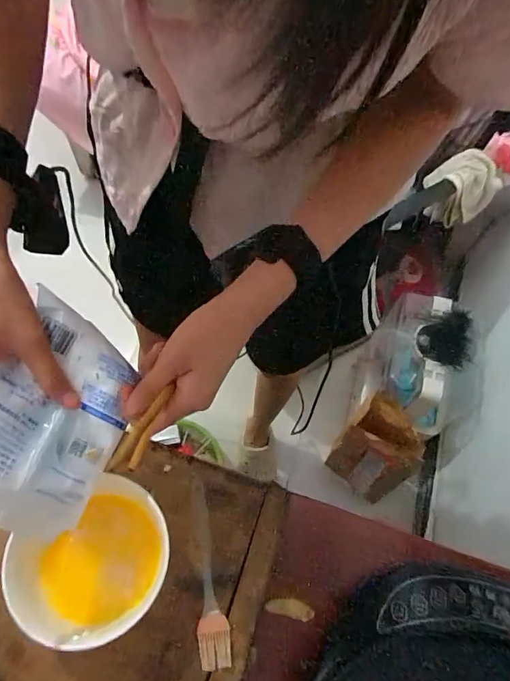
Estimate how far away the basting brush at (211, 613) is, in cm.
37.9
